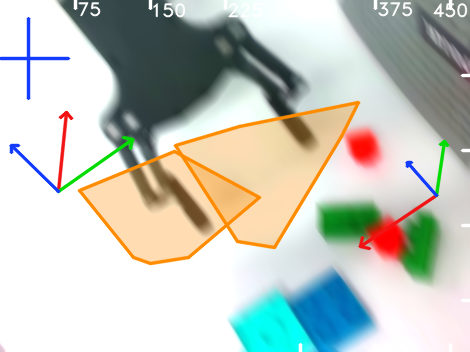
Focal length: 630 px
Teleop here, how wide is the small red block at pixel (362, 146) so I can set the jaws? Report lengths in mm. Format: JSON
{"answer_mm": 15}
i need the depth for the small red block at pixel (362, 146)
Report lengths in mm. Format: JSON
{"answer_mm": 360}
